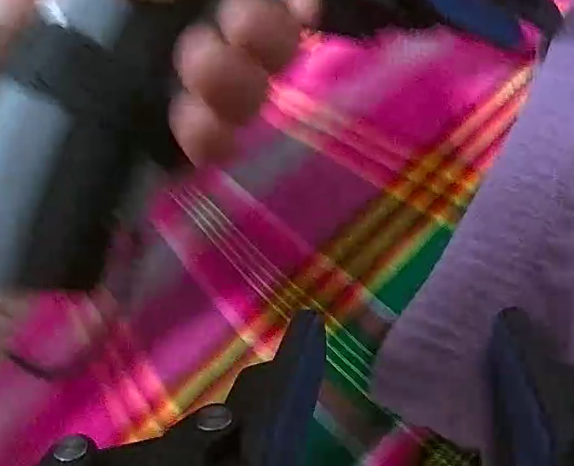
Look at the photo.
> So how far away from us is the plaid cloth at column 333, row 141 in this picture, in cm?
21.7 centimetres
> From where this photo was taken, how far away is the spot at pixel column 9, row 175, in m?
0.081 metres
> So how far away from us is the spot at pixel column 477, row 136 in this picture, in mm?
187 millimetres
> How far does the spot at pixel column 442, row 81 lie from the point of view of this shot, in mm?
216 millimetres
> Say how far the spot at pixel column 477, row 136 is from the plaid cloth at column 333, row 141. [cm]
6.3 centimetres
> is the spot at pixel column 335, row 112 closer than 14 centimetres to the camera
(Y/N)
N
